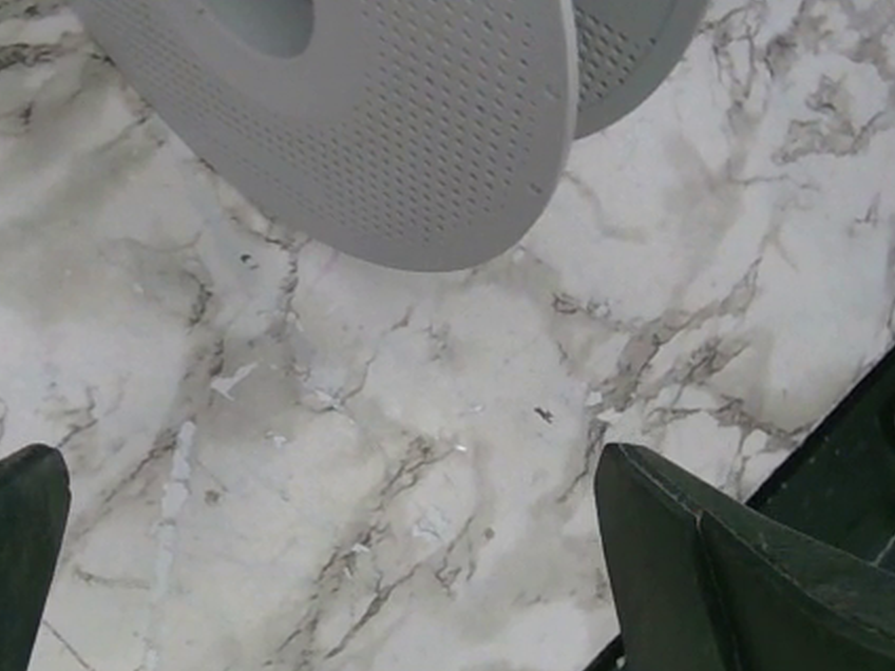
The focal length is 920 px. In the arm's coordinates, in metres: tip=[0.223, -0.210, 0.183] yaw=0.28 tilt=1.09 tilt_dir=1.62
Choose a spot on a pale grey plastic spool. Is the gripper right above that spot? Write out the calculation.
Pale grey plastic spool: at (362, 81)
Spot straight below the gripper: (146, 487)
Error right in the image ~ 0.027 m
Error up in the image ~ 0.095 m
Image right, in the arm's axes = (cos(yaw), sin(yaw)) = (cos(0.28), sin(0.28)) = (0.961, 0.276)
Image up, in the arm's axes = (-sin(yaw), cos(yaw)) = (-0.276, 0.961)
Move = error right * image right + error up * image up = 0.027 * (0.961, 0.276) + 0.095 * (-0.276, 0.961) = (0.000, 0.099) m
Target = tip + move = (0.223, -0.210) + (0.000, 0.099) = (0.223, -0.111) m
Length of the move = sqrt(0.000**2 + 0.099**2) = 0.099 m
Lined up (within 0.02 m)? 0.099 >= 0.02, so no
